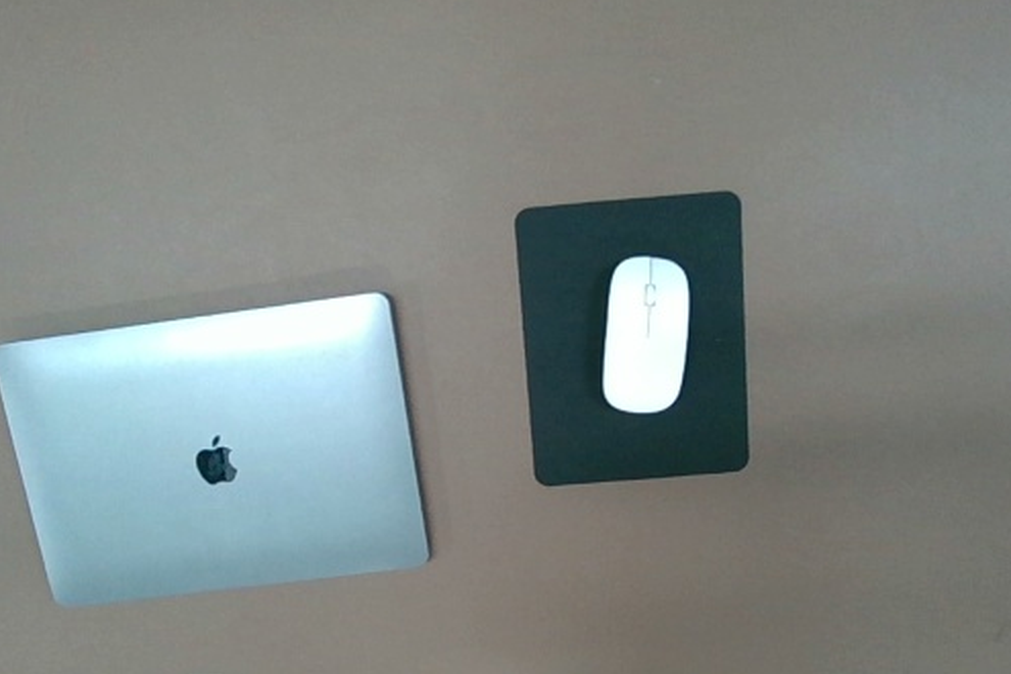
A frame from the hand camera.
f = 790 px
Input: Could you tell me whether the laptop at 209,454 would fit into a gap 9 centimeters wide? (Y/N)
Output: N
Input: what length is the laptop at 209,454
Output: 30.8 centimeters
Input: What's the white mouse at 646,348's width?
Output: 5.7 centimeters
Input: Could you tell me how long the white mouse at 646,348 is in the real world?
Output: 11.1 centimeters
